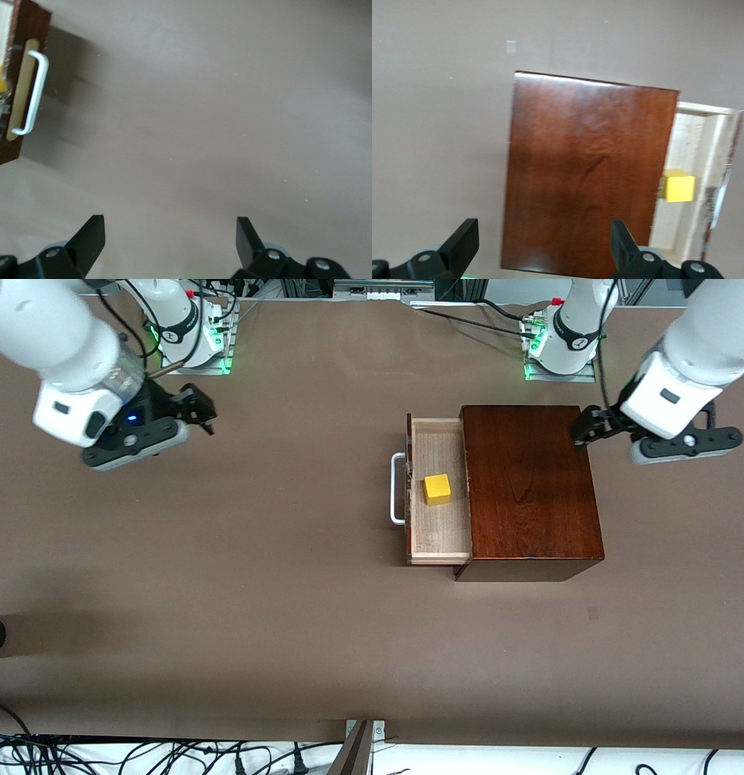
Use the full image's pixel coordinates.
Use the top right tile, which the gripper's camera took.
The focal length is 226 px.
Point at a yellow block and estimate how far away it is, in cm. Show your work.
Location: (678, 186)
Edges: (675, 201), (678, 169)
Size in pixels = √((678 − 675)² + (201 − 169)²) = 32 px
Actual size ≈ 6.4 cm
Distance = focal length × actual size / size in pixels = 226 × 6.4 / 32 = 45.2 cm
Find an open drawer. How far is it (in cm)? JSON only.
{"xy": [694, 145], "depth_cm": 45.0}
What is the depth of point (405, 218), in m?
0.608
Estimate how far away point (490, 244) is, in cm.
62.0
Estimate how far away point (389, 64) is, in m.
0.541
